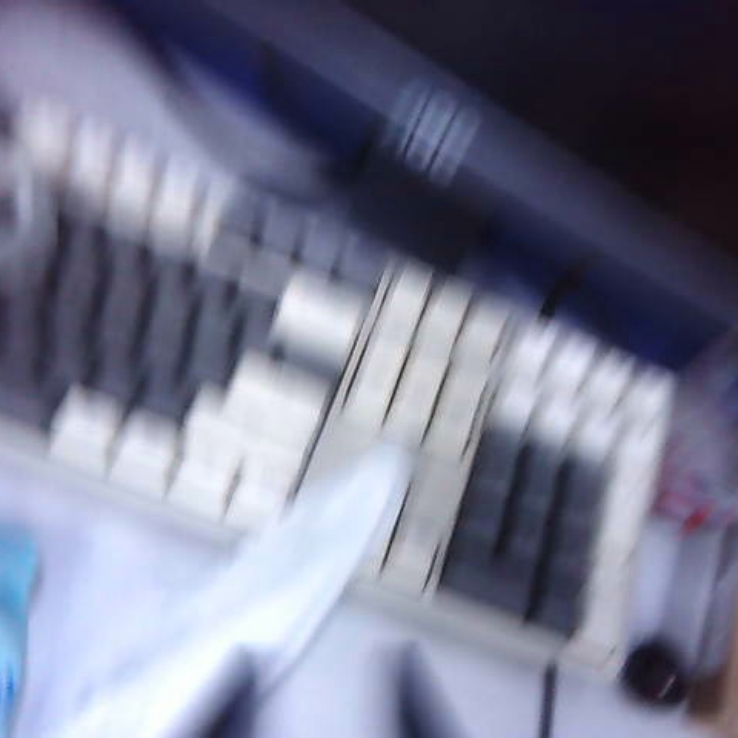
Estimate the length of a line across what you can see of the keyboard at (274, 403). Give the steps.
Physical size: about 14.9 cm
Endpoints: (222, 531), (348, 224)
Size in pixels = sqrt((348 - 222)^2 + (531 - 224)^2) = 332 px
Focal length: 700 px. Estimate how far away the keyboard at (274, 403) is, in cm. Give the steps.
Depth = focal length * physical size / size in pixels = 700 * 14.9 / 332 = 31.4 cm
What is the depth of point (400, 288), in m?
0.32
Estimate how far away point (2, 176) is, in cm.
27.5
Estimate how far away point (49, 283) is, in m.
0.28
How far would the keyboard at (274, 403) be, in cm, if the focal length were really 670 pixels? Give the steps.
Depth = focal length * physical size / size in pixels = 670 * 14.9 / 332 = 30.1 cm
